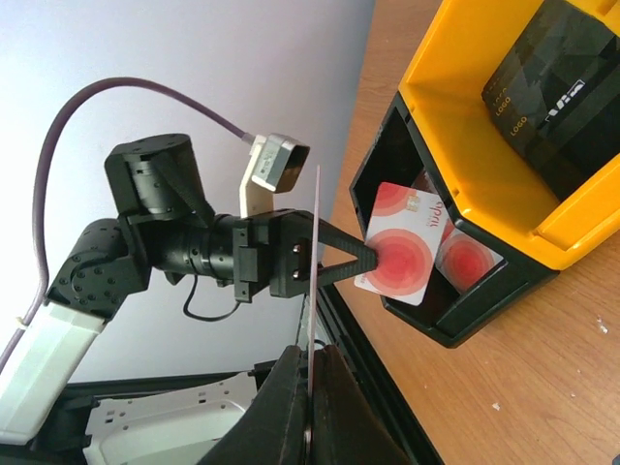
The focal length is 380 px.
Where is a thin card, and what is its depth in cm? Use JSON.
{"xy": [408, 220], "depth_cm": 29.3}
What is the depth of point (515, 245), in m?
0.225
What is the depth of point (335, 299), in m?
0.639
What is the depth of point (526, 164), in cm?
26.7
